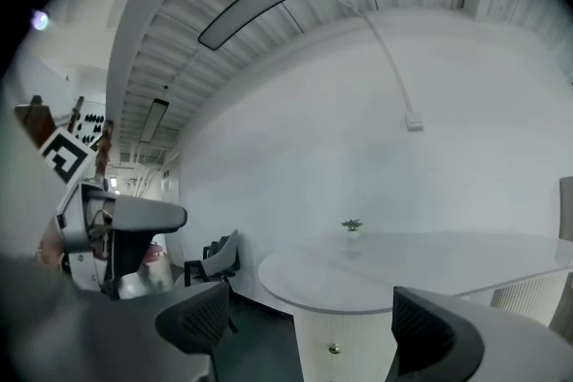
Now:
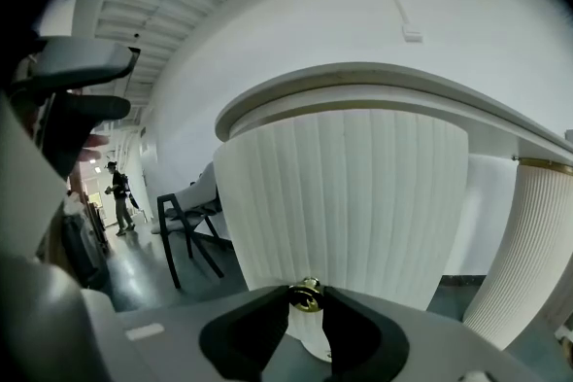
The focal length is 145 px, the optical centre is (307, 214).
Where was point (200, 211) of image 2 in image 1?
[221, 273]
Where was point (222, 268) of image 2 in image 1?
[236, 324]
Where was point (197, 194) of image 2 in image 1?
[220, 261]
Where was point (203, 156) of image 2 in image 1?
[224, 218]
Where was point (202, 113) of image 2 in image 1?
[225, 179]
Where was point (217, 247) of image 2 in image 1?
[231, 301]
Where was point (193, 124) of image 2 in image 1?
[216, 186]
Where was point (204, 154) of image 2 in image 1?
[225, 216]
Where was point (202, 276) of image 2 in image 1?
hidden
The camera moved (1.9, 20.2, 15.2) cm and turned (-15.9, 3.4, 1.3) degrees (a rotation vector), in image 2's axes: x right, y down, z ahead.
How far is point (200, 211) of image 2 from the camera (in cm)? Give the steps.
Same point in image 1: (221, 273)
Lens distortion: too large to triangulate
Depth by eye ≈ 84.8 cm
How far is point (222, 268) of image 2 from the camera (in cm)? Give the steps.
Same point in image 1: (236, 324)
Lens distortion: too large to triangulate
Depth by eye ≈ 96.8 cm
